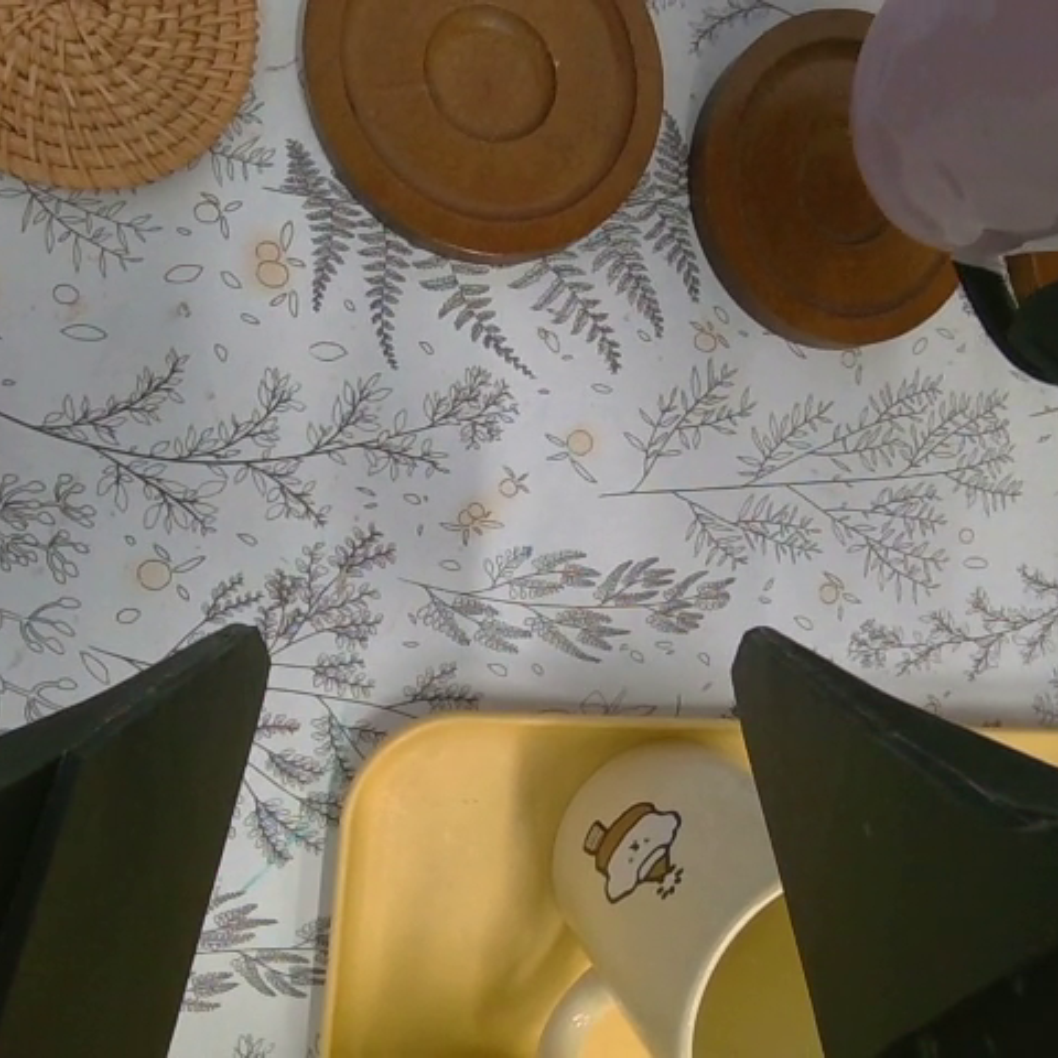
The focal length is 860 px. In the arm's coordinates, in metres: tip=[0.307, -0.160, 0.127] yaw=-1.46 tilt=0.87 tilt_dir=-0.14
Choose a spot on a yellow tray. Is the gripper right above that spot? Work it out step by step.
Yellow tray: pixel (457, 957)
Going straight down, the gripper lands at: (398, 585)
Offset right in the picture ≈ 0.018 m
Offset up in the picture ≈ -0.120 m
Picture right, in the arm's axes = (cos(yaw), sin(yaw)) = (cos(-1.46), sin(-1.46)) = (0.111, -0.994)
Picture up, in the arm's axes = (-sin(yaw), cos(yaw)) = (0.994, 0.111)
Move = offset right * picture right + offset up * picture up = 0.018 * (0.111, -0.994) + (-0.120) * (0.994, 0.111) = (-0.117, -0.031) m
New position = tip + move = (0.307, -0.160) + (-0.117, -0.031) = (0.190, -0.191) m
Distance to move = sqrt((-0.117)^2 + (-0.031)^2) = 0.121 m
Lined up (within 0.02 m)? 0.121 >= 0.02, so no
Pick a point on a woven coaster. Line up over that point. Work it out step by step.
Woven coaster: pixel (69, 93)
Going straight down, the gripper lands at: (398, 585)
Offset right in the picture ≈ -0.088 m
Offset up in the picture ≈ 0.135 m
Picture right, in the arm's axes = (cos(yaw), sin(yaw)) = (cos(-1.46), sin(-1.46)) = (0.111, -0.994)
Picture up, in the arm's axes = (-sin(yaw), cos(yaw)) = (0.994, 0.111)
Move = offset right * picture right + offset up * picture up = -0.088 * (0.111, -0.994) + 0.135 * (0.994, 0.111) = (0.124, 0.102) m
New position = tip + move = (0.307, -0.160) + (0.124, 0.102) = (0.431, -0.058) m
Distance to move = sqrt(0.124^2 + 0.102^2) = 0.161 m
Already lined up (within 0.02 m)? 0.161 >= 0.02, so no
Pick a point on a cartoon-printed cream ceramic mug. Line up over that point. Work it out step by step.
Cartoon-printed cream ceramic mug: pixel (668, 891)
Going straight down, the gripper lands at: (398, 585)
Offset right in the picture ≈ 0.056 m
Offset up in the picture ≈ -0.071 m
Picture right, in the arm's axes = (cos(yaw), sin(yaw)) = (cos(-1.46), sin(-1.46)) = (0.111, -0.994)
Picture up, in the arm's axes = (-sin(yaw), cos(yaw)) = (0.994, 0.111)
Move = offset right * picture right + offset up * picture up = 0.056 * (0.111, -0.994) + (-0.071) * (0.994, 0.111) = (-0.064, -0.064) m
New position = tip + move = (0.307, -0.160) + (-0.064, -0.064) = (0.243, -0.224) m
Distance to move = sqrt((-0.064)^2 + (-0.064)^2) = 0.091 m
Already lined up (within 0.02 m)? 0.091 >= 0.02, so no
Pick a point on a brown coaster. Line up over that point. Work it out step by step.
Brown coaster: pixel (805, 252)
Going straight down, the gripper lands at: (398, 585)
Offset right in the picture ≈ 0.134 m
Offset up in the picture ≈ 0.109 m
Picture right, in the arm's axes = (cos(yaw), sin(yaw)) = (cos(-1.46), sin(-1.46)) = (0.111, -0.994)
Picture up, in the arm's axes = (-sin(yaw), cos(yaw)) = (0.994, 0.111)
Move = offset right * picture right + offset up * picture up = 0.134 * (0.111, -0.994) + 0.109 * (0.994, 0.111) = (0.123, -0.121) m
New position = tip + move = (0.307, -0.160) + (0.123, -0.121) = (0.430, -0.281) m
Distance to move = sqrt(0.123^2 + (-0.121)^2) = 0.173 m
Already lined up (within 0.02 m)? 0.173 >= 0.02, so no
